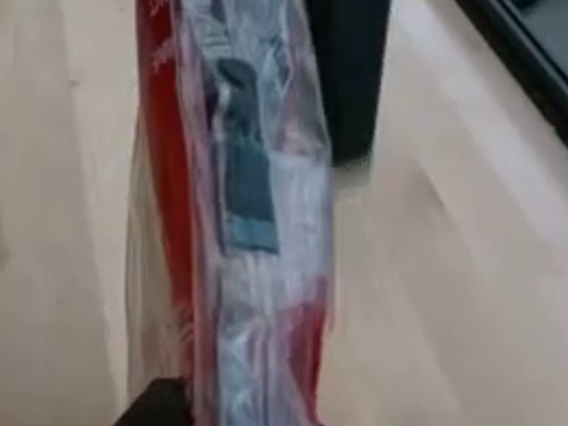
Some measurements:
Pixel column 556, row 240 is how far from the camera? Around 40.2 cm
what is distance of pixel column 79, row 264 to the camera Around 27.7 cm
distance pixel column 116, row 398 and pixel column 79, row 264 Around 6.3 cm
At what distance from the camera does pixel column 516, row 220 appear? Around 40.3 cm
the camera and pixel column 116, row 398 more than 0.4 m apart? No
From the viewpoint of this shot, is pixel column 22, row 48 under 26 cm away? No
